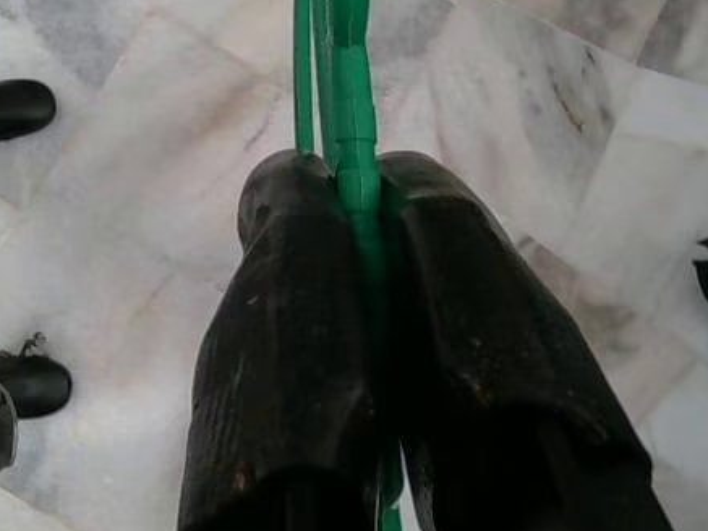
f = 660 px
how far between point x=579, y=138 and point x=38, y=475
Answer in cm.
approx 87.1 cm

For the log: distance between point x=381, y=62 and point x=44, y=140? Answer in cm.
About 46.7 cm.

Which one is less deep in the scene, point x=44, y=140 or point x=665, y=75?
Point x=44, y=140 sits closer.

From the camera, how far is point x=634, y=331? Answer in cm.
Point x=634, y=331 sits about 101.8 cm away.

